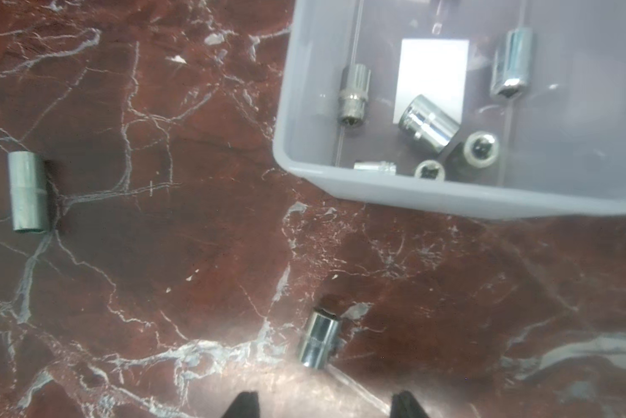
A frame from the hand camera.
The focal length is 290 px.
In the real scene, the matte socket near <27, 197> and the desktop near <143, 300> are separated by 9.6 cm, point to point.
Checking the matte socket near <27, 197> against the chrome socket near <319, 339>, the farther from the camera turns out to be the matte socket.
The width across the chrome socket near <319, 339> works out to 1.7 cm.
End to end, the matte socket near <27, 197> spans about 4.9 cm.
